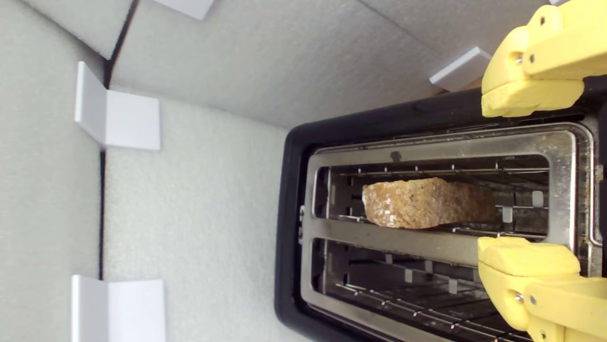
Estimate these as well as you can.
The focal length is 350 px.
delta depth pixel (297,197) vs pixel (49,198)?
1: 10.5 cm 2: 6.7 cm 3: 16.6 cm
1: 10.5 cm
